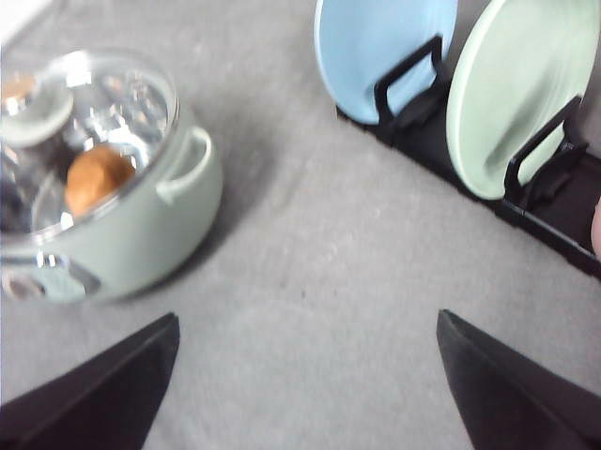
(1) Is the spot at pixel (269, 321) further away from the camera than the spot at pixel (230, 151)?
Solution: no
(2) Tell me how far into the scene the spot at pixel (509, 135) sits, measured from the camera. In centimeters, please.
Solution: 42.7
(3) Would the spot at pixel (110, 342) be more than 30 cm from the camera in this shot?
Solution: yes
(4) How far do you reckon the spot at pixel (499, 157) is from the spot at pixel (238, 66) (centimeters)?
Solution: 41.4
(5) I need to know which is nearer the camera, the spot at pixel (238, 66) or the spot at pixel (499, 157).
Solution: spot at pixel (499, 157)
